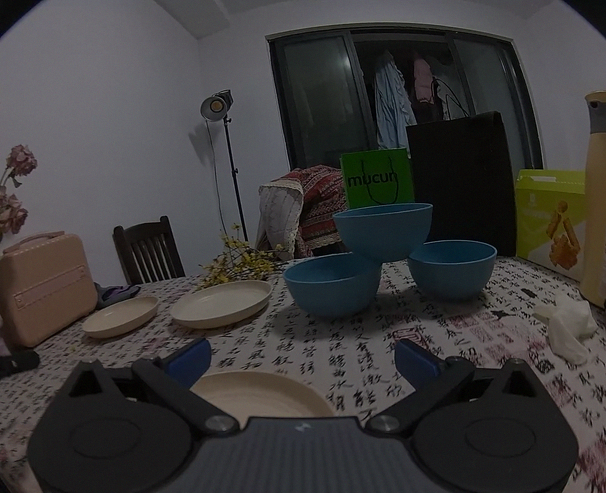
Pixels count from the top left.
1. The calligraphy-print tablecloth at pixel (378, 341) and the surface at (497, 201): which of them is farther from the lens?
the surface at (497, 201)
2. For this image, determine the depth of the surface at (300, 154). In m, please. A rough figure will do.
approximately 2.03 meters
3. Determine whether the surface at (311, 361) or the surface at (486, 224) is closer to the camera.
the surface at (311, 361)
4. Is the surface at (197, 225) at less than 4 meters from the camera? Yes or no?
yes
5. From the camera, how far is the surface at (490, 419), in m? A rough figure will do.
approximately 0.05 meters
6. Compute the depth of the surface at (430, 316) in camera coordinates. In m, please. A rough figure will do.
approximately 0.36 meters
